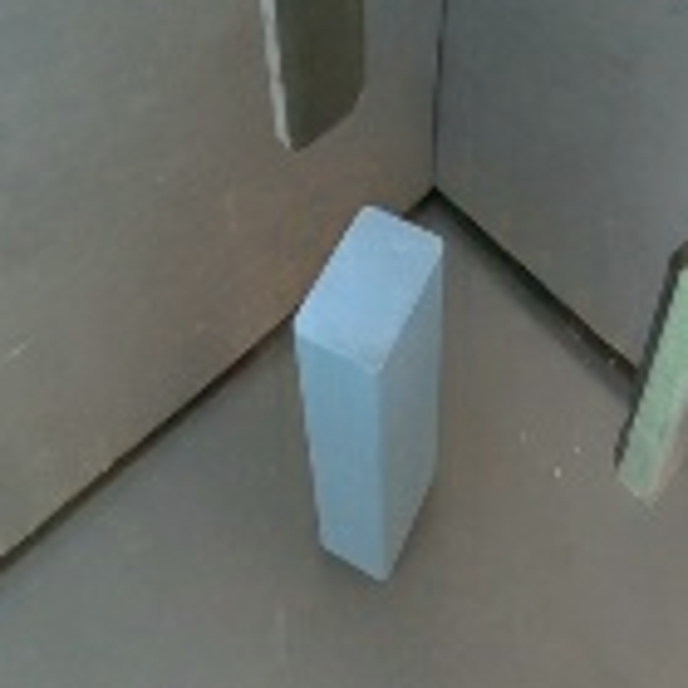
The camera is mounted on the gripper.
Which is the closer of the two, the spot at pixel (538, 253) or the spot at pixel (444, 582)?
Answer: The spot at pixel (444, 582)
is the spot at pixel (415, 7) nearer to camera compared to the spot at pixel (312, 105)
(yes/no)
Answer: No
Tell me how far it is between the spot at pixel (66, 503) and the spot at pixel (312, 105). [mm] Write numbers in words.
Answer: Two hundred forty-eight millimetres
i need the depth for the spot at pixel (36, 493)
[mm] Write numbers in words.
Answer: Three hundred twenty-five millimetres
